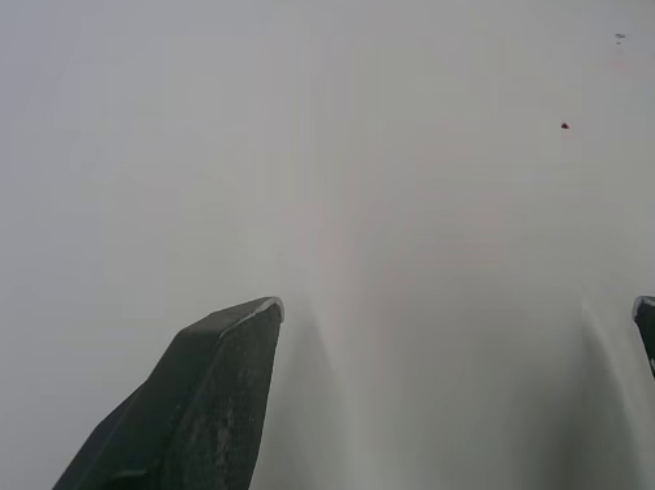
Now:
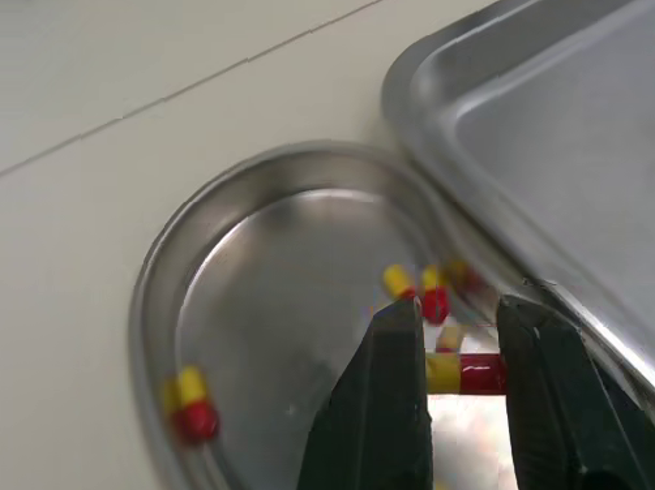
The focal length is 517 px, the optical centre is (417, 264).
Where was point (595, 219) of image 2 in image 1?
out of view
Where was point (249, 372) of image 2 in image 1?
out of view
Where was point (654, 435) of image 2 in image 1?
on the gripper
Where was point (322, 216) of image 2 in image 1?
out of view
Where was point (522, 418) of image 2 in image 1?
on the gripper
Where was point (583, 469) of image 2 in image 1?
on the gripper
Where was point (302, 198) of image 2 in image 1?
out of view
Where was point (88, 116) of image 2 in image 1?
out of view
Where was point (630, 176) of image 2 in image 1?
out of view
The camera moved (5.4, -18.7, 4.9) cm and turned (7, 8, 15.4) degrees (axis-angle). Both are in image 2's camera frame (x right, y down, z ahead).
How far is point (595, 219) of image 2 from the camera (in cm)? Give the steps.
In image 1: out of view, so can't triangulate
Depth by eye ≈ 20.1 cm
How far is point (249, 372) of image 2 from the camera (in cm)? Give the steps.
In image 1: out of view, so can't triangulate
Depth by eye ≈ 17.1 cm
